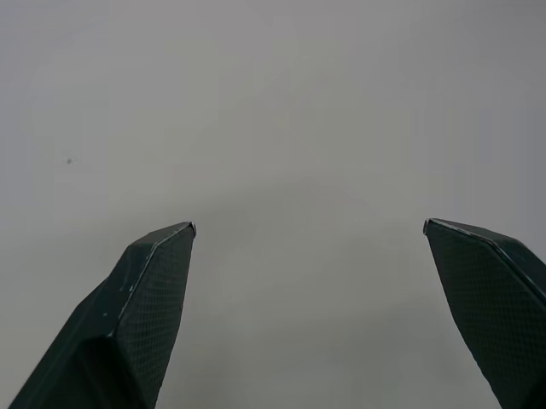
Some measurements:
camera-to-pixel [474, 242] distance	0.075 meters
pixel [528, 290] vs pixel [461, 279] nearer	pixel [528, 290]
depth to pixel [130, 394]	0.061 meters
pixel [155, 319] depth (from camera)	0.069 meters
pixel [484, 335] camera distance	0.073 meters
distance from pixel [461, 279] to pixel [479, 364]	0.019 meters
